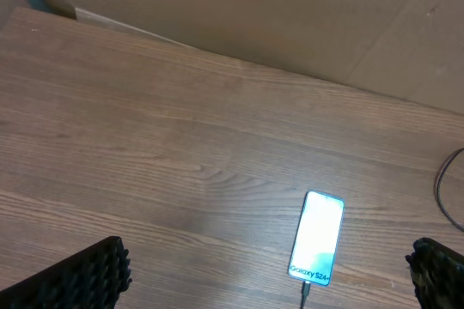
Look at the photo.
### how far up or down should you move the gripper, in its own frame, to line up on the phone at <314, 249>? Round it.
Down by 0.30 m.

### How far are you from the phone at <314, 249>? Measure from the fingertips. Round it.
0.44 m.

